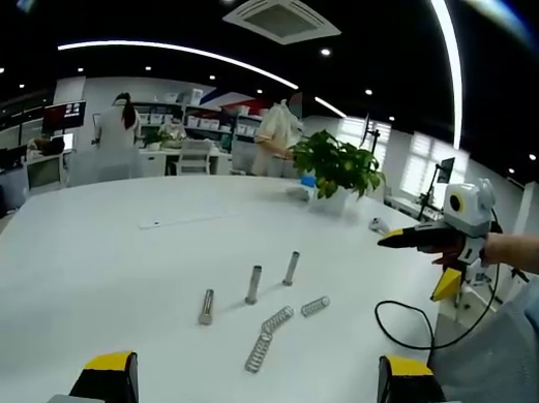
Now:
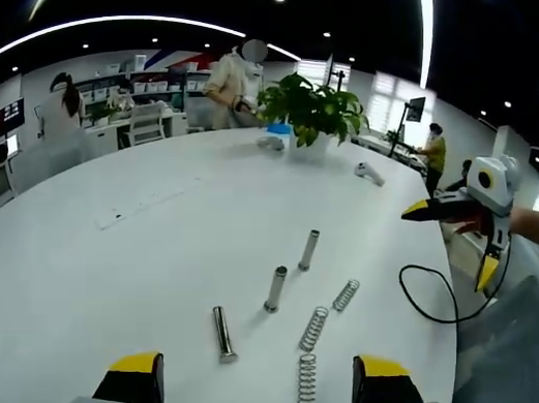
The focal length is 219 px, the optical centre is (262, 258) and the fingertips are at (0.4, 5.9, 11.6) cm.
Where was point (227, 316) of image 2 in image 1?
[215, 297]
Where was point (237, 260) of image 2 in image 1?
[236, 269]
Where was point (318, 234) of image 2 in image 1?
[298, 255]
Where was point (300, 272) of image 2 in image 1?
[283, 286]
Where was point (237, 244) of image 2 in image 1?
[241, 259]
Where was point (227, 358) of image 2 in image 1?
[204, 317]
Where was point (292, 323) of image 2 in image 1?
[262, 314]
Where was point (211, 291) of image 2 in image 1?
[209, 284]
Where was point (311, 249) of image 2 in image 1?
[293, 267]
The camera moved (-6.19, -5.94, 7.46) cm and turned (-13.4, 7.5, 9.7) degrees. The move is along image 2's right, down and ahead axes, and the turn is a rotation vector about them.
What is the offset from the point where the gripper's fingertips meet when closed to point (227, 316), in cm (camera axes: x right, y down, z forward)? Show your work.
In image 1: (215, 297)
Lens distortion: small
Corrected for the turn = (215, 297) rotated by (13.4, -7.5, -9.7) degrees = (188, 256)
Parallax in y = 256 - 316 = -60 px
Pixels from centre = 256 - 258 = -2 px
Depth = (focal length × move down - pixels from centre × move ahead) / parallax = (219 × (-5.94) - (-2) × 7.46) / (-60) = (-1300.86 - (-14.92)) / (-60) = -1285.94 / (-60) = 21.4 cm
Right of the camera ≈ -3.5 cm
Down from the camera ≈ 5.9 cm
Offset = (right, down, depth) - fingertips = (-3.5, 5.9, 21.4) - (0.4, 5.9, 11.6) = (-3.9, 0.0, 9.8) cm
Is that point where the fingertips would close? no
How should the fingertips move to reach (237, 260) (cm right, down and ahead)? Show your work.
In image 1: (236, 269)
Lens distortion: small
Corrected for the turn = (236, 269) rotated by (13.4, -7.5, -9.7) degrees = (204, 224)
Parallax in y = 224 - 260 = -36 px
Pixels from centre = 224 - 258 = -34 px
Depth = (focal length × move down - pixels from centre × move ahead) / parallax = (219 × (-5.94) - (-34) × 7.46) / (-36) = (-1300.86 - (-253.64)) / (-36) = -1047.22 / (-36) = 29.1 cm
Right of the camera = (x - centre x) × depth / focal length = (237 - 262) × 29.1 / 219 = -3.3 cm
Down from the camera = (y - centre y) × depth / focal length = (260 - 258) × 29.1 / 219 = 0.3 cm
Offset = (right, down, depth) - fingertips = (-3.3, 0.3, 29.1) - (0.4, 5.9, 11.6) = (-3.7, -5.6, 17.5) cm
Is that point where the fingertips would close? no
